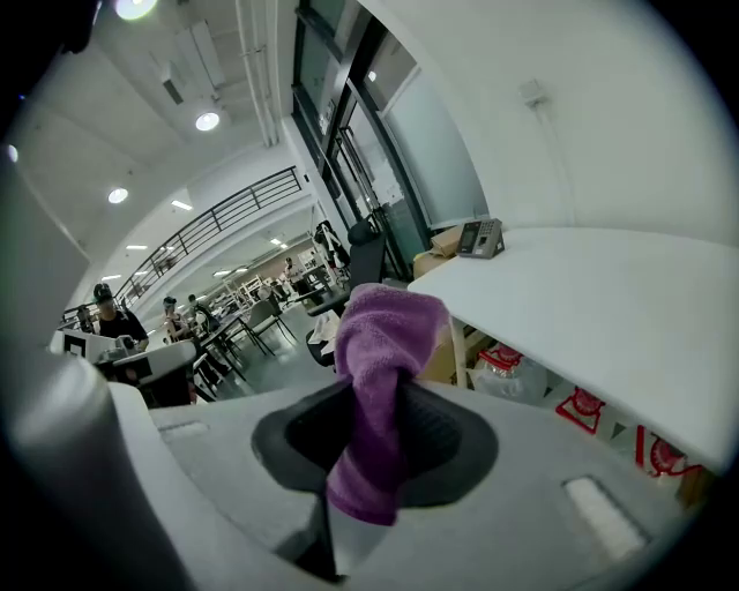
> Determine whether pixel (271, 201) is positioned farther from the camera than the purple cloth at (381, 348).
Yes
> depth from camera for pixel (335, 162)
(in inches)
I'd estimate 106.3 inches.
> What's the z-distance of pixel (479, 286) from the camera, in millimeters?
Estimated at 383 millimeters.
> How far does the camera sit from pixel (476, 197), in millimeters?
It's 1069 millimeters away.
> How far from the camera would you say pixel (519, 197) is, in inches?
Estimated at 22.0 inches.
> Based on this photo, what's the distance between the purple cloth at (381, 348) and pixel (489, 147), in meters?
It's about 0.927 meters.
